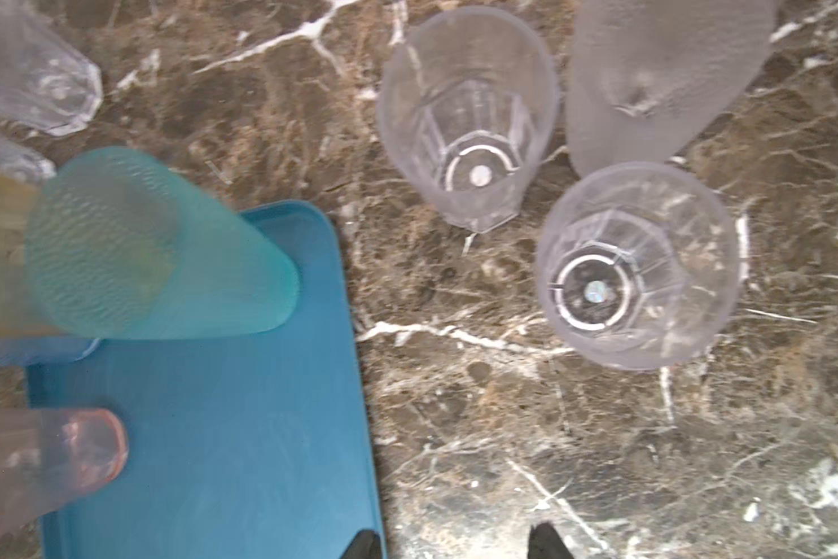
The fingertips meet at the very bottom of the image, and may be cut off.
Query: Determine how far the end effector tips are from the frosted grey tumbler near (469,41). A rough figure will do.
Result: 0.21 meters.
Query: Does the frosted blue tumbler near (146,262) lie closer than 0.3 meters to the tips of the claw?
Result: Yes.
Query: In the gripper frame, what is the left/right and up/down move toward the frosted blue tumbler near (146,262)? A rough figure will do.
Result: Left by 0.14 meters; up by 0.04 meters.
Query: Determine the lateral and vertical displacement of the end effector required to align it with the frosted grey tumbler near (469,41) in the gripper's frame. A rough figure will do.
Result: Right by 0.01 meters; up by 0.12 meters.
